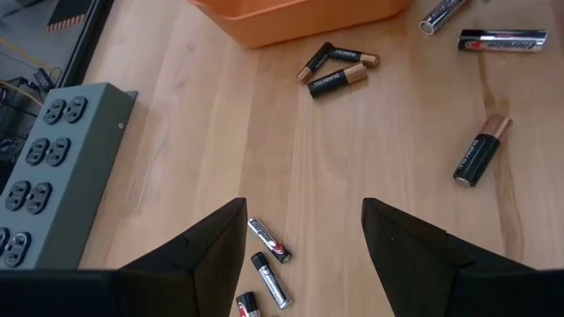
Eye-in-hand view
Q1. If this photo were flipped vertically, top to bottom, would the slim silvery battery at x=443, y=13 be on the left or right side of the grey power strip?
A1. Right.

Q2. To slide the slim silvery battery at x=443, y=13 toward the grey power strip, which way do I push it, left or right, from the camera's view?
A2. Left.

